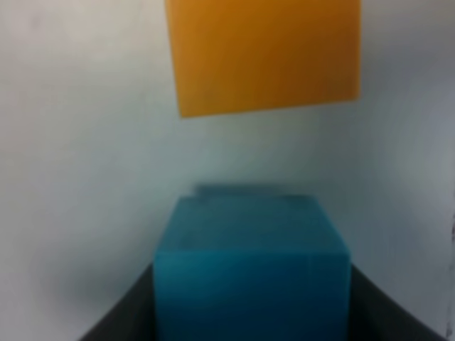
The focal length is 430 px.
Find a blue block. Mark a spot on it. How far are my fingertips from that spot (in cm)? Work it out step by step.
Where the fingertips would meet: pixel (237, 278), depth ≈ 12.0 cm
Blue block: pixel (250, 268), depth ≈ 10.1 cm
Forward = object depth − fingertip depth = 10.1 − 12.0 = -1.9 cm
Right of the fingertips ≈ 0.3 cm
Down from the fingertips ≈ -0.7 cm
Straight-line distance = √(forward² + right² + down²) = √((-1.9)² + 0.3² + (-0.7)²) = 2.0 cm
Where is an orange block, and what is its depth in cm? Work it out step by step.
Location: (247, 55)
Edges: (173, 58), (359, 58)
Size in the image = 359 − 173 = 186 px
True size ≈ 4.2 cm
Distance = focal length × true size / size in the image = 430 × 4.2 / 186 = 9.7 cm
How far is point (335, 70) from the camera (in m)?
0.101
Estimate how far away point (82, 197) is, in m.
0.138
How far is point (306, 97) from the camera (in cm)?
10.2
